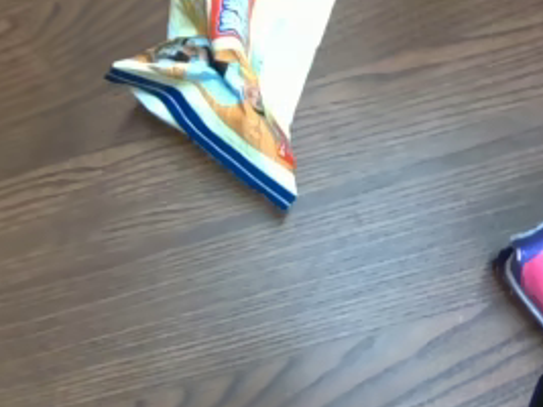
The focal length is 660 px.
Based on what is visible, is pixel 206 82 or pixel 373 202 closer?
pixel 206 82

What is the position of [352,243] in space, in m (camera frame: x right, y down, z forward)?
(0.047, 0.024, 0.415)

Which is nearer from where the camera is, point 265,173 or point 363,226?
point 265,173

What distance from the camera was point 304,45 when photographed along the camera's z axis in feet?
1.427

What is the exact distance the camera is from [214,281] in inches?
16.14

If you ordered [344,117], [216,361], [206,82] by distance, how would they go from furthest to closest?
[344,117] > [216,361] > [206,82]

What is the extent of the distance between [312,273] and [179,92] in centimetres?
13.5

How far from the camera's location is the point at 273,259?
41.3 centimetres

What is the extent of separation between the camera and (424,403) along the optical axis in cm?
39.3

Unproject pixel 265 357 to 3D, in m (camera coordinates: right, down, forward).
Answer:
(-0.005, 0.091, 0.399)

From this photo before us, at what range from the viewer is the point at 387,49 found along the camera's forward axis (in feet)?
1.459

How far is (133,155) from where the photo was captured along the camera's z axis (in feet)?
1.414

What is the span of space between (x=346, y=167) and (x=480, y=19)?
134 millimetres

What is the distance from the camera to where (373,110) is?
0.435 metres

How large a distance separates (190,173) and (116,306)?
96 millimetres

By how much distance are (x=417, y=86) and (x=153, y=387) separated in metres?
0.251

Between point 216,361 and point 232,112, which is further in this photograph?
point 216,361

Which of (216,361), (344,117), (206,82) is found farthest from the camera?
(344,117)

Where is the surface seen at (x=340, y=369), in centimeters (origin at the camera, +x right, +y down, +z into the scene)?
(3.8, 9.6, 39.7)

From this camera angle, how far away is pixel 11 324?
0.405 m

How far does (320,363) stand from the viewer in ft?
1.306

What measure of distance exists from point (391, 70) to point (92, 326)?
0.252 m

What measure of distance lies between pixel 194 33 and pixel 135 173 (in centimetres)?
10.0
